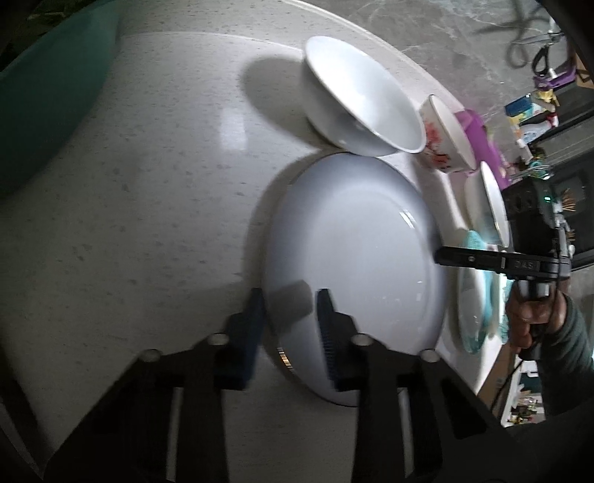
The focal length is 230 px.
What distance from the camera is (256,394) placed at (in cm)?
11.2

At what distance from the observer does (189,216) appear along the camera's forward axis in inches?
4.69

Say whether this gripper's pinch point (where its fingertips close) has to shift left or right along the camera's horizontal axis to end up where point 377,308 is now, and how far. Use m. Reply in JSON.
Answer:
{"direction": "right", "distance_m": 0.065}

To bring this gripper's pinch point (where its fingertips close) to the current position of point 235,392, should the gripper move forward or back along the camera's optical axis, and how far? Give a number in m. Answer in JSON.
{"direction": "back", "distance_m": 0.023}

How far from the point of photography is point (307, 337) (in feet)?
0.409

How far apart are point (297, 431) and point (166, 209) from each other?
0.542ft

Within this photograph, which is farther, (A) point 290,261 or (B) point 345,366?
(A) point 290,261

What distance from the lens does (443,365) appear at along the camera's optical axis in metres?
0.056

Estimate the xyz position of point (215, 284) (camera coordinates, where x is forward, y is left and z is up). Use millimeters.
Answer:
(118, 41, -24)

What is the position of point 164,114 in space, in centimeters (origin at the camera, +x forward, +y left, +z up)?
(12.1, 8.6, 8.4)

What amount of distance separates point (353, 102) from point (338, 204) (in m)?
0.128

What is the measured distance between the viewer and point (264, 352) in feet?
0.395

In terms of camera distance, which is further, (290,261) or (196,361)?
(290,261)

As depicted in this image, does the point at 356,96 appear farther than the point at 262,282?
Yes

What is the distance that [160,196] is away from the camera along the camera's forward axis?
0.372 feet

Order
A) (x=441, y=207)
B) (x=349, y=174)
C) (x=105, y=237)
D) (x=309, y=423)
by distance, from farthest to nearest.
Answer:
(x=441, y=207), (x=349, y=174), (x=309, y=423), (x=105, y=237)

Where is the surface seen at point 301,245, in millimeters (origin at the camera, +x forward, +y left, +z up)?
(142, -6, -3)

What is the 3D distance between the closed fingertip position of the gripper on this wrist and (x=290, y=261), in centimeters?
2.2

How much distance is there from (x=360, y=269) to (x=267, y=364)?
91 millimetres

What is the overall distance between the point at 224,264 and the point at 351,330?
76mm

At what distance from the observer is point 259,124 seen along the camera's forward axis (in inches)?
6.00

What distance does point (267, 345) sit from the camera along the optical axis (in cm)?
12.2

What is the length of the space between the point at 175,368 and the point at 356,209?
157mm

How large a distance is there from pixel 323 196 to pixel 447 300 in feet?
0.599

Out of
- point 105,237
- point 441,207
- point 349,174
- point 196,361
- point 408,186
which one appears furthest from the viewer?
point 441,207

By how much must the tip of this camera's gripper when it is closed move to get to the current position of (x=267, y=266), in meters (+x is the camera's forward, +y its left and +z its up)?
(-0.004, 0.013, 0.020)

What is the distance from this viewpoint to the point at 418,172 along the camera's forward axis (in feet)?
0.787
